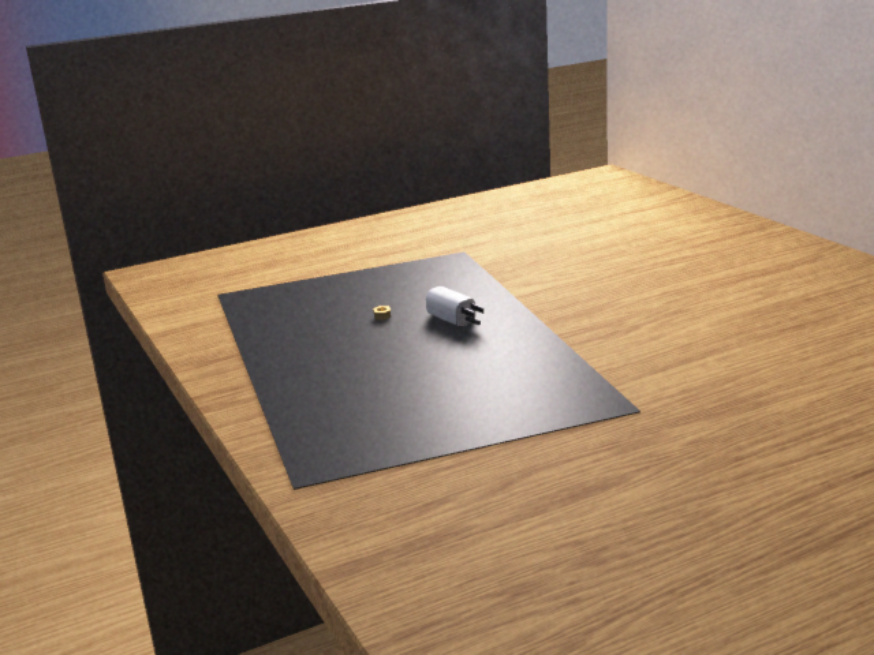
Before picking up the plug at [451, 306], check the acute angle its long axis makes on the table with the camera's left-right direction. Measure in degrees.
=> Approx. 51 deg
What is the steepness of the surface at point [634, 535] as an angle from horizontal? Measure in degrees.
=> Approx. 0 deg
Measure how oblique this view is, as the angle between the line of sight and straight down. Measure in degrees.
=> Approx. 66 deg
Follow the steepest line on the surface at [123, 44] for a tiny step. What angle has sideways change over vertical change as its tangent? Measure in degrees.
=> Approx. 1 deg
